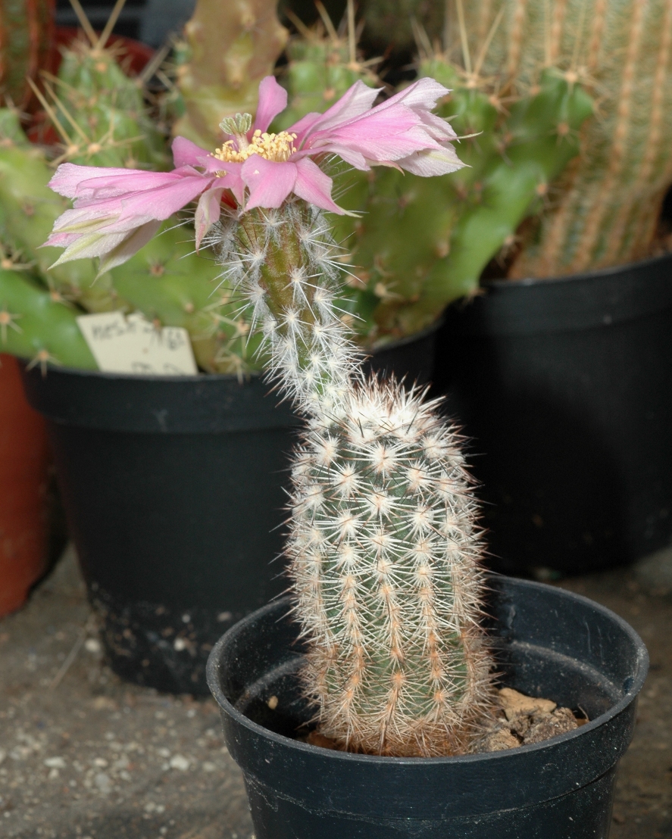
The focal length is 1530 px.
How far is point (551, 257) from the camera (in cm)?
47.9
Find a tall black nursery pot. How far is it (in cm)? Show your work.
Pixel: (177, 503)
Edge pixels: (123, 675), (217, 375)
Span in the image = √((217 − 123)² + (675 − 375)²) = 314 px
Real span ≈ 8.4 cm
Depth = focal length × real span ÷ span in the image = 1530 × 8.4 ÷ 314 = 40.9 cm
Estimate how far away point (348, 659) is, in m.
0.286
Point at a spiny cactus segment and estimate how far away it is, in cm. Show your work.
Pixel: (368, 513)
Edge pixels: (284, 207), (436, 752)
Span in the image = √((436 − 284)² + (752 − 207)²) = 566 px
Real span ≈ 10.4 cm
Depth = focal length × real span ÷ span in the image = 1530 × 10.4 ÷ 566 = 28.1 cm
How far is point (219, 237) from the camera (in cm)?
26.9
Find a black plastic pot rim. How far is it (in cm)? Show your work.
Pixel: (424, 761)
Edge pixels: (223, 707), (639, 690)
Span in the image = √((639 − 223)² + (707 − 690)²) = 416 px
Real span ≈ 7.5 cm
Depth = focal length × real span ÷ span in the image = 1530 × 7.5 ÷ 416 = 27.6 cm
